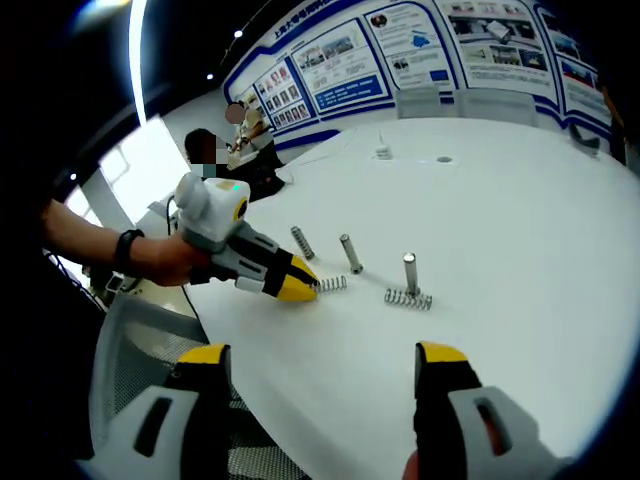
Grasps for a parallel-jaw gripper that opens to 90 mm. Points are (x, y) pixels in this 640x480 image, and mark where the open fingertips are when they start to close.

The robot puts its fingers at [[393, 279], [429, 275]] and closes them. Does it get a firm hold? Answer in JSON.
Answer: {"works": true}

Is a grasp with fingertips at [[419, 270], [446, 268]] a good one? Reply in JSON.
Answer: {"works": false, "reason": "finger_hits_object"}

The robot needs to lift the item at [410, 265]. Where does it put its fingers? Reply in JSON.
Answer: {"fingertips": [[400, 297], [422, 259]]}

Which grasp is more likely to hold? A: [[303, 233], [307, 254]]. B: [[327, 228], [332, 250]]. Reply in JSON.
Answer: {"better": "A", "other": "misses"}

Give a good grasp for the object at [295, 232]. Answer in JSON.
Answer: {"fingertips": [[290, 249], [315, 239]]}

